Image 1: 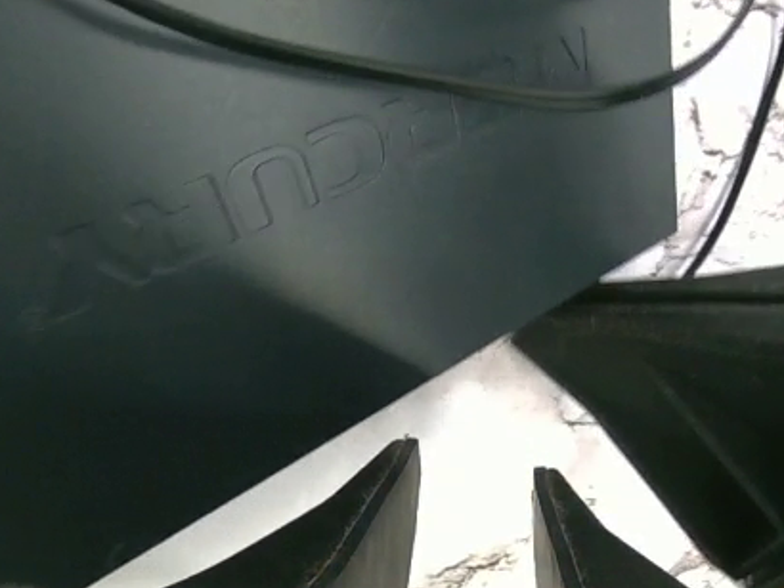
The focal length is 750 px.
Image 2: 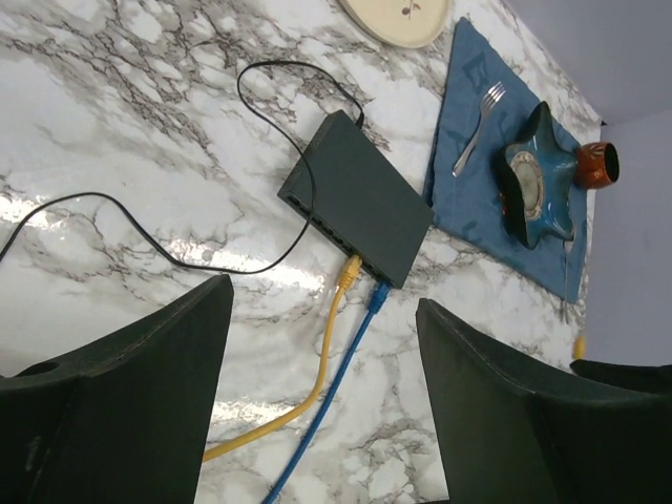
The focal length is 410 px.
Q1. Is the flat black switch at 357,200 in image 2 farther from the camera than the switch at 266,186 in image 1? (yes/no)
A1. Yes.

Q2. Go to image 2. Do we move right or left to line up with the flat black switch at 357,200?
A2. right

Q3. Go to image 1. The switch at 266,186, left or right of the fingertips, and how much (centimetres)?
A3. 2.9 left

